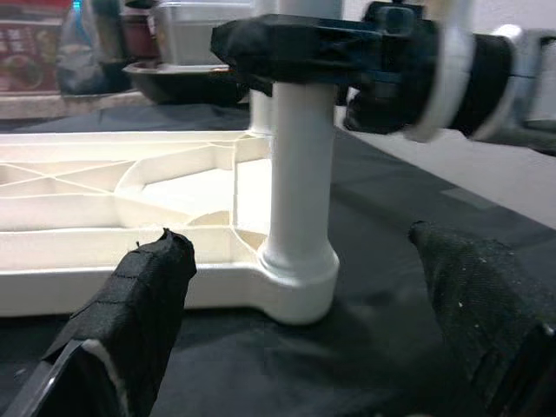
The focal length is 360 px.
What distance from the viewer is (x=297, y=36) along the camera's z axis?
6.01 inches

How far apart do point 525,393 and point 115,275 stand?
0.08m

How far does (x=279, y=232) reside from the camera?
212 millimetres

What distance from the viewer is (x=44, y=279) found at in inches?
8.29

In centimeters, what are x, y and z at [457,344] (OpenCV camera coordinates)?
(4.0, 3.1, 8.1)

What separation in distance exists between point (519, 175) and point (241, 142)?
342 millimetres

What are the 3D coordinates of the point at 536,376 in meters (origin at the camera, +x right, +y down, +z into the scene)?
(0.043, 0.028, 0.060)

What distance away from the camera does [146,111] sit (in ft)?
2.66

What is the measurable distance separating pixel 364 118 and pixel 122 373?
0.17 m

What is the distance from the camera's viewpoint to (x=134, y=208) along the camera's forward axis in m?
0.29

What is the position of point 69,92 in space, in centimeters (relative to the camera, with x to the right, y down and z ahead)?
(-61.9, -33.7, 103.1)

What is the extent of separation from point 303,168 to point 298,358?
0.11m

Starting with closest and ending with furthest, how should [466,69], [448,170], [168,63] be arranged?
[466,69] → [448,170] → [168,63]

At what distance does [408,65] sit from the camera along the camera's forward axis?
0.17 metres

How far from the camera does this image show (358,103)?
196 mm

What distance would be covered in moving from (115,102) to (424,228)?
117.2cm

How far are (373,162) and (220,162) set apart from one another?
9.28 inches

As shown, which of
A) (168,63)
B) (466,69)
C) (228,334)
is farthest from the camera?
(168,63)

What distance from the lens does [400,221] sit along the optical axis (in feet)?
1.22

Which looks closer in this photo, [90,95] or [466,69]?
[466,69]

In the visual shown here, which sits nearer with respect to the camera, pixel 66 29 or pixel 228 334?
pixel 228 334

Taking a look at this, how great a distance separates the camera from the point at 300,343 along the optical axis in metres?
0.22

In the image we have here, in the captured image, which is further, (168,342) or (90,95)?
(90,95)
